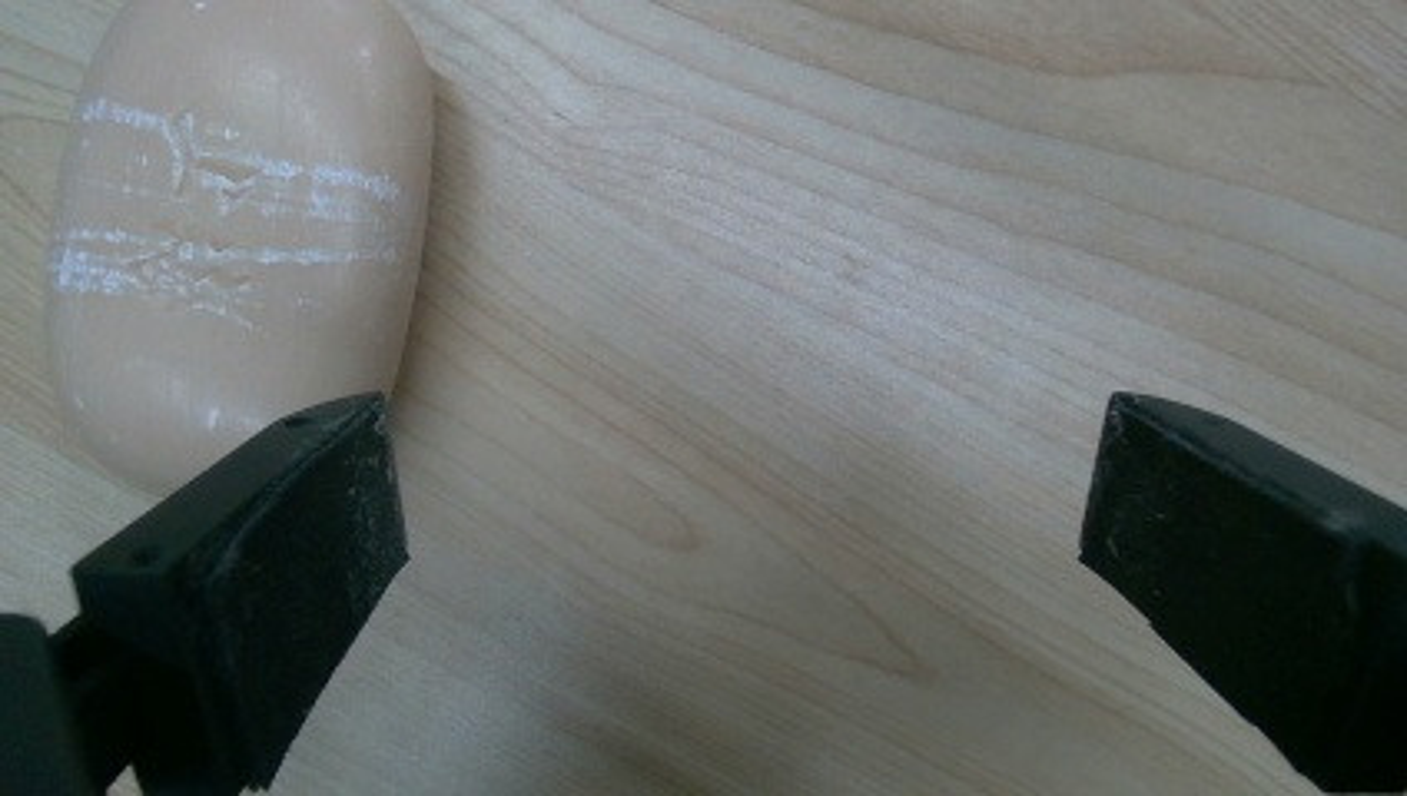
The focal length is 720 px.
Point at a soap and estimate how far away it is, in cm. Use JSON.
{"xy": [237, 240], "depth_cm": 10.8}
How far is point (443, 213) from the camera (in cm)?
13.5
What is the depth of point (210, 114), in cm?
10.8
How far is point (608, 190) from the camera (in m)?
0.13
